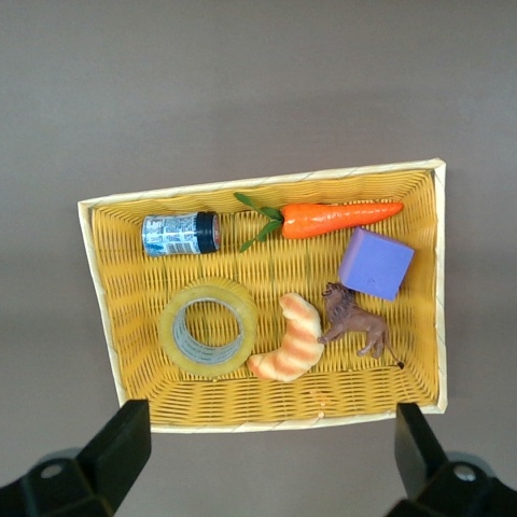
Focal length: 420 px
[request] The tape — how wide is it in reality?
a: 11.0 centimeters
b: 5.3 centimeters
[reply] a
[request] Would the yellow basket go between two walls 20 centimeters apart?
a: No
b: Yes
[reply] a
[request] Quick one: depth of the tape?
a: 83.4 centimeters
b: 139.7 centimeters
c: 49.8 centimeters
d: 29.7 centimeters
[reply] c
